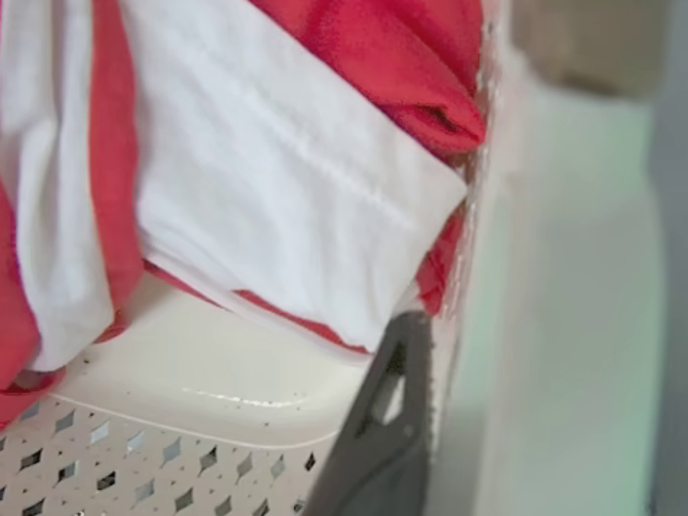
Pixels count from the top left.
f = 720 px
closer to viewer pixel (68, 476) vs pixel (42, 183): pixel (42, 183)
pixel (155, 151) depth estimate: 20.5 centimetres
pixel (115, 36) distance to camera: 19.7 centimetres
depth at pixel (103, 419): 26.0 centimetres
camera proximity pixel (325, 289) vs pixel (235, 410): pixel (325, 289)
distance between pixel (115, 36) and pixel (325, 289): 8.4 centimetres
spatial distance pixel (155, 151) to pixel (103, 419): 10.6 centimetres
